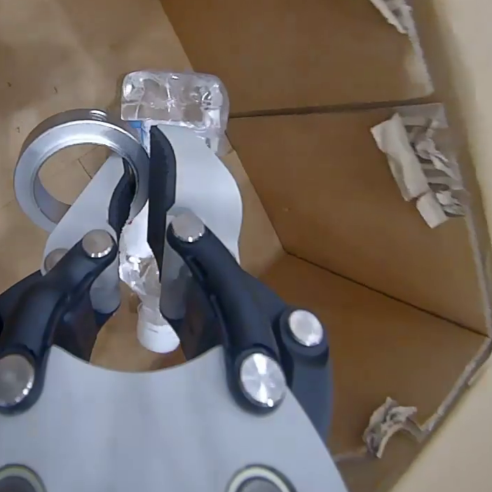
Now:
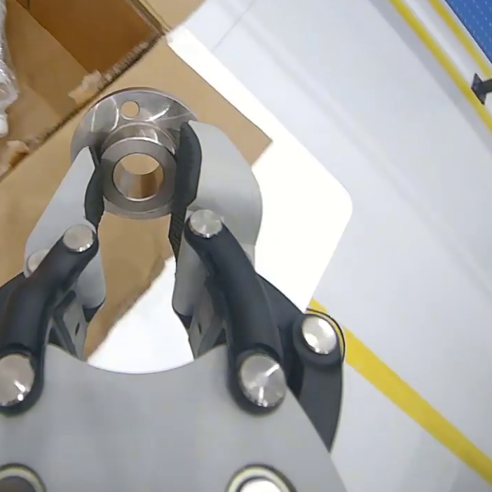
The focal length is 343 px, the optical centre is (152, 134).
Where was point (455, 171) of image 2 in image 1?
hidden
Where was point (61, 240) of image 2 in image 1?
on the gripper
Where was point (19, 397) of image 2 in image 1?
on the gripper
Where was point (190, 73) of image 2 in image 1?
out of view
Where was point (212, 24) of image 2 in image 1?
hidden
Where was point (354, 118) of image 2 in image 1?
hidden
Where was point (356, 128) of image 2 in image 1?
hidden
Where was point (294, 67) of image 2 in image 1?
hidden
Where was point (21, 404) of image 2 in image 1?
on the gripper
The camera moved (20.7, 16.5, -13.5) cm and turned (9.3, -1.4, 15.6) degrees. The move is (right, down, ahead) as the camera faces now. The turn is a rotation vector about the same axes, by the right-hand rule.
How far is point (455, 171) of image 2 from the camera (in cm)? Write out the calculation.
In image 1: hidden, so can't triangulate
Depth ≈ 166.0 cm
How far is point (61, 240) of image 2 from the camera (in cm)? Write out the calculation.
In image 1: it moves with the camera, so can't triangulate
Depth ≈ 8.6 cm
